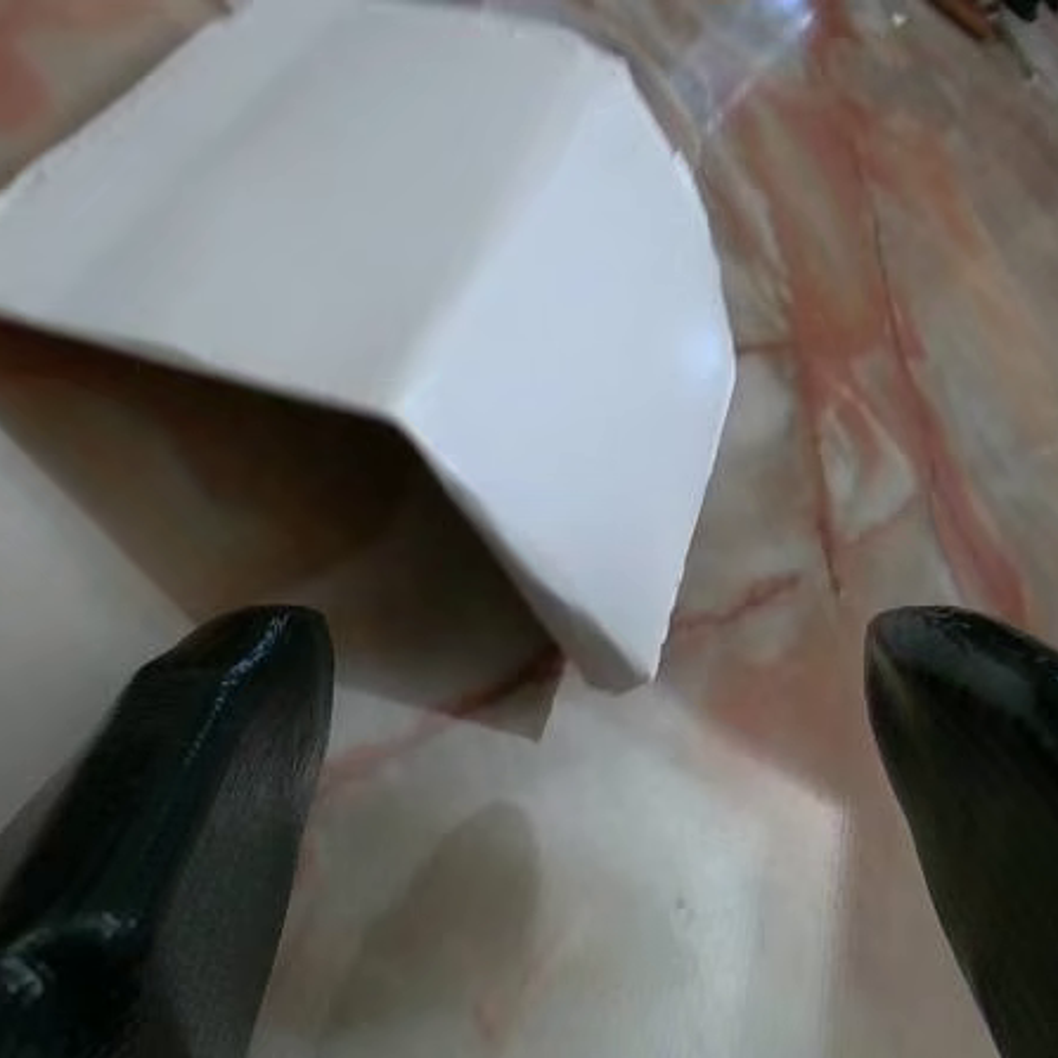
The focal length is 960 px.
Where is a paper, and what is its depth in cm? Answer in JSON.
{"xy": [403, 263], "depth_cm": 11.7}
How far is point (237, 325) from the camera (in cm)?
10.9
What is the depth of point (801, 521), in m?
0.189
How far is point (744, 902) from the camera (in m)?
0.136
